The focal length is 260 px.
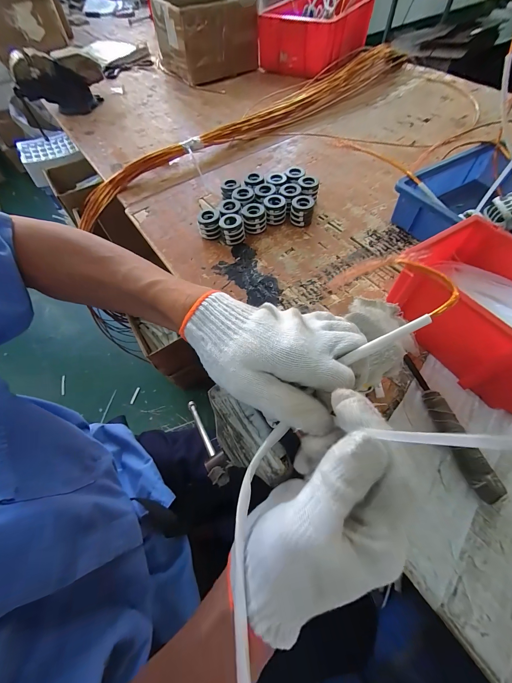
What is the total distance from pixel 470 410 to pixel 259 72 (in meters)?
1.51

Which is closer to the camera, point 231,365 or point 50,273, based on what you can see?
point 231,365

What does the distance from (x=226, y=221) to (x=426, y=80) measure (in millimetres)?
1141

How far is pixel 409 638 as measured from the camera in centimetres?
67.7

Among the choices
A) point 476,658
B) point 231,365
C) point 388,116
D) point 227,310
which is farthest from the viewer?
point 388,116

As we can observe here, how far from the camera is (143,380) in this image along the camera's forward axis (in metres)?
1.29

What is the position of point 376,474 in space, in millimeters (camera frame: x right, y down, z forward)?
(67, 74, 142)

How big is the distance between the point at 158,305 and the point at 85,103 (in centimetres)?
133.4

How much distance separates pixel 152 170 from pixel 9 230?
0.56 meters

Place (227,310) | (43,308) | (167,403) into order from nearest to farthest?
(227,310)
(167,403)
(43,308)

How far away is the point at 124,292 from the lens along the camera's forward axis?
238 millimetres

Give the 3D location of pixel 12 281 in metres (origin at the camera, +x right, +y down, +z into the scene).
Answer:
(-0.230, -0.057, 0.243)

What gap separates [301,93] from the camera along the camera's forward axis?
856mm

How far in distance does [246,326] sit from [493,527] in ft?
1.19

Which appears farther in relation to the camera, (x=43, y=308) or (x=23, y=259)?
(x=43, y=308)

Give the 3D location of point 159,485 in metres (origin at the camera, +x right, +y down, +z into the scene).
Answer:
(-0.150, 0.223, 0.398)

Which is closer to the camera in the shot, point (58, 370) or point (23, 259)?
point (23, 259)

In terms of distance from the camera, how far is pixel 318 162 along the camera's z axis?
70.6cm

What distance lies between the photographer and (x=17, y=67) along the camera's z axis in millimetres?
906

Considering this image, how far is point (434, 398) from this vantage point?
1.131 feet

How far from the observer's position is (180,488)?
0.40 metres

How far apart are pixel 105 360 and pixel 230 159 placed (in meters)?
1.13

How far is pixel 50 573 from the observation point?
0.715ft
